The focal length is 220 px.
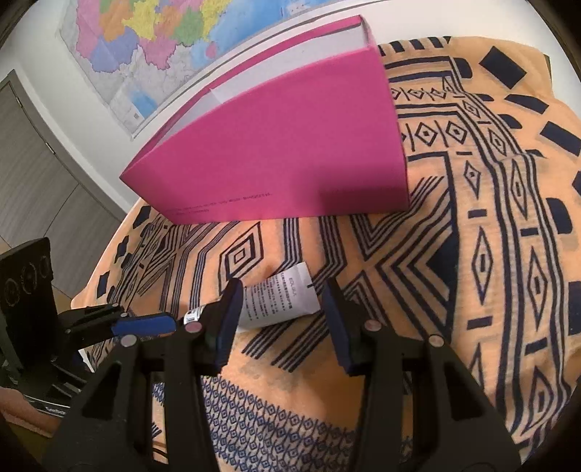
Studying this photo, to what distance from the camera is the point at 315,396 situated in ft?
0.295

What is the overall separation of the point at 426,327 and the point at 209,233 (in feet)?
0.695

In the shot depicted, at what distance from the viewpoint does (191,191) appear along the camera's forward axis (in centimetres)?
19.1

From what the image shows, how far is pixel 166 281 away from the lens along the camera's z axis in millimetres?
217

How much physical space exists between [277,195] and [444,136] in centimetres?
16.0

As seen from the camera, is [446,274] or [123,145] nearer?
[446,274]

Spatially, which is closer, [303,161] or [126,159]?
[303,161]

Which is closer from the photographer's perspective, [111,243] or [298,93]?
[298,93]

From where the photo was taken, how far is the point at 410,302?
97mm

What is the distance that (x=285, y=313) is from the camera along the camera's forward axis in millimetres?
122

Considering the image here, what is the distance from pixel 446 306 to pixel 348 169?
0.302 feet

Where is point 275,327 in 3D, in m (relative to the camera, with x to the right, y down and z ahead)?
(-0.004, 0.061, 0.129)

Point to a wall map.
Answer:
(152, 43)

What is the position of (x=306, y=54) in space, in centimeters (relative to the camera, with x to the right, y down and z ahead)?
(3.5, -24.6, 24.4)

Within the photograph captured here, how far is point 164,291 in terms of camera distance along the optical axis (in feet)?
0.683

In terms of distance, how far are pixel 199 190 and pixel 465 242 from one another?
203 millimetres

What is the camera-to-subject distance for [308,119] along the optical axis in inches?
3.89

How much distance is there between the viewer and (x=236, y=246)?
0.636 feet

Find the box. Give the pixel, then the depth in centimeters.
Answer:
[276, 155], 12.7 centimeters
